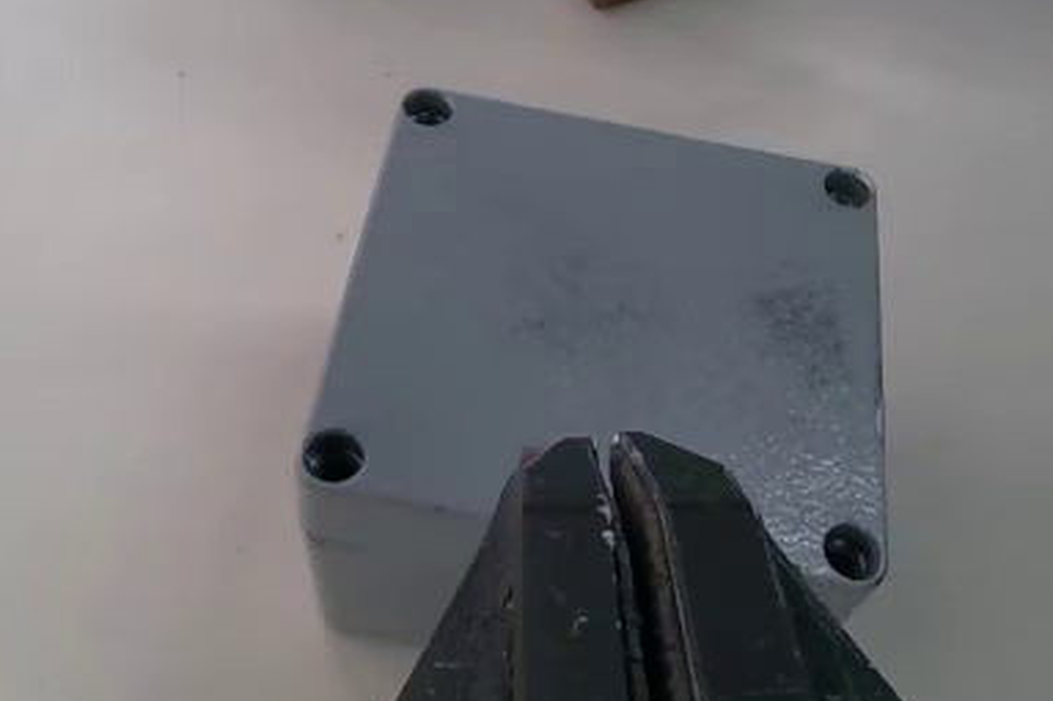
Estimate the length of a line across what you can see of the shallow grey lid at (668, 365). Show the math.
Actual size ≈ 7.2 cm
Opposite edges: (325, 365), (881, 365)
Size in the image = 881 − 325 = 556 px
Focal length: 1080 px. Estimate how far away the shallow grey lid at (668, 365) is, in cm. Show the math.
Depth = focal length × actual size / size in the image = 1080 × 7.2 / 556 = 14.0 cm
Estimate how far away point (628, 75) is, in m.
0.242
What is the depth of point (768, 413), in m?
0.135
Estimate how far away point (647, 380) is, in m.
0.136
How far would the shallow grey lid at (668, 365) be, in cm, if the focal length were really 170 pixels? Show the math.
Depth = focal length × actual size / size in the image = 170 × 7.2 / 556 = 2.2 cm
